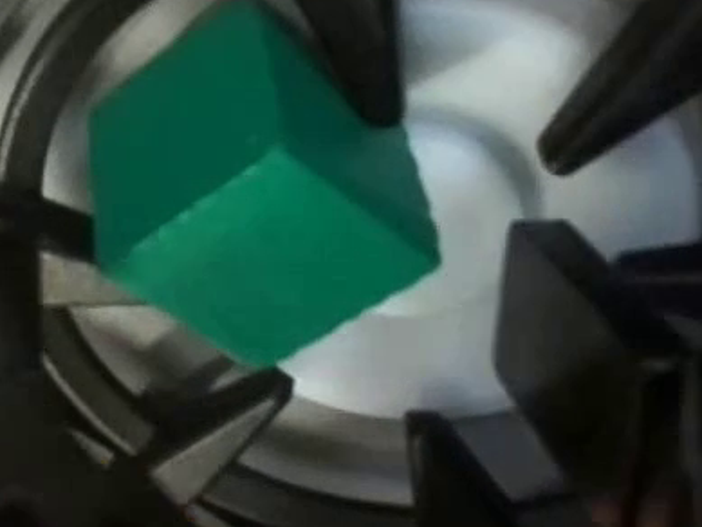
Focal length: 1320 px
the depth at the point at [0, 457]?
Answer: About 4.2 in from the camera.
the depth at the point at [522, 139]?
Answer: About 7.0 in from the camera.
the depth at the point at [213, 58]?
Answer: About 6.4 in from the camera.
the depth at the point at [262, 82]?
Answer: About 6.1 in from the camera.
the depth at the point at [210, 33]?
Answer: About 6.5 in from the camera.
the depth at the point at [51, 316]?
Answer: About 7.8 in from the camera.
